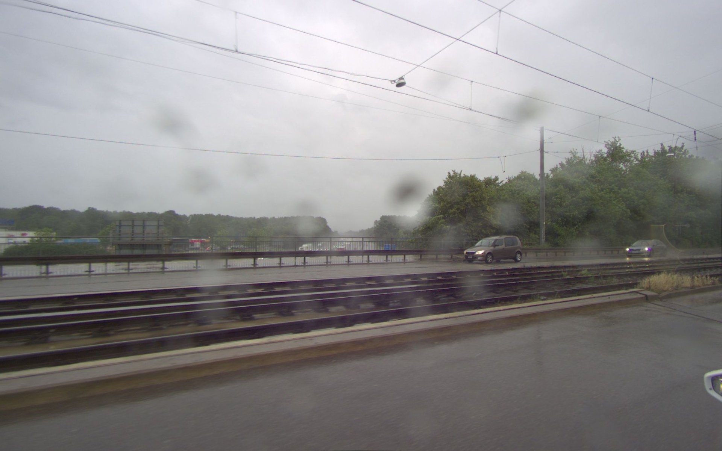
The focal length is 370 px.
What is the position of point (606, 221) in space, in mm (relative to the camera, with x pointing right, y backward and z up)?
(28362, -43258, 689)

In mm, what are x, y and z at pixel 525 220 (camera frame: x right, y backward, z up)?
(16664, -38218, 822)

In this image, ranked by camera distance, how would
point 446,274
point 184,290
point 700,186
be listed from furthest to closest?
point 700,186 > point 446,274 > point 184,290

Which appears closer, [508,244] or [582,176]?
[508,244]

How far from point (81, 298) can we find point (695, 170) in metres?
84.2

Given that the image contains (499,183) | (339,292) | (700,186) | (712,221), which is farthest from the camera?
(712,221)

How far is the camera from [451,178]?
125ft

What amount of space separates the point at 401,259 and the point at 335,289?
14.1 metres

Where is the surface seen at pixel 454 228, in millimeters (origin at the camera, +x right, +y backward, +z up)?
(8706, -35725, -57)

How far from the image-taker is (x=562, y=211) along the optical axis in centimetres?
3876

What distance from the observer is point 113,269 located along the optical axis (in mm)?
14800

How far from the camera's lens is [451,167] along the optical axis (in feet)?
122

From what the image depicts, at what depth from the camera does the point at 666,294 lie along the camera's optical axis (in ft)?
29.5

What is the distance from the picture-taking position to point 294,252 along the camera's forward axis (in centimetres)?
1929

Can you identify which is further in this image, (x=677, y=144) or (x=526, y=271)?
(x=677, y=144)

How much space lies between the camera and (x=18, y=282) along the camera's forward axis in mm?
10992

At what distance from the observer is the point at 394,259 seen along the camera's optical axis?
21.9m

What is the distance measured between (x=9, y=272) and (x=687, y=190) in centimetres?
8451

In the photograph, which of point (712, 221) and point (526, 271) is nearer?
point (526, 271)

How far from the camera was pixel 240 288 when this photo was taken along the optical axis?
30.4ft

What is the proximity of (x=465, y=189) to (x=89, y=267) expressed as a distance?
107ft

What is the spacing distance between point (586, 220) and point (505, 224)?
38.1 feet

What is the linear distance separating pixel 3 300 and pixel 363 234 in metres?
19.9
